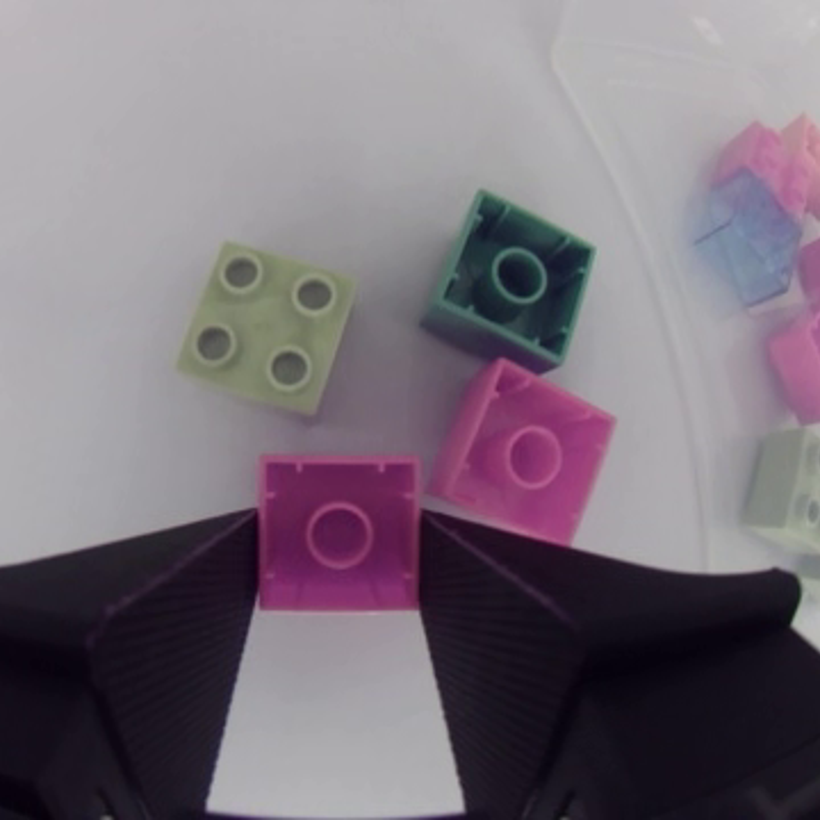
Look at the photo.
1. How broad is the pale yellow-green brick near [263, 326] (m)? Reply in plain English.
My estimate is 0.031 metres.
2. What's the z-distance of the pink brick near [522, 447] from the camera (m)? Reply in plain English.
Around 0.106 metres.
3. Depth check: which is nearer the camera, the magenta brick near [335, 529] or the dark green brick near [513, 279]? Reply in plain English.
That would be the magenta brick.
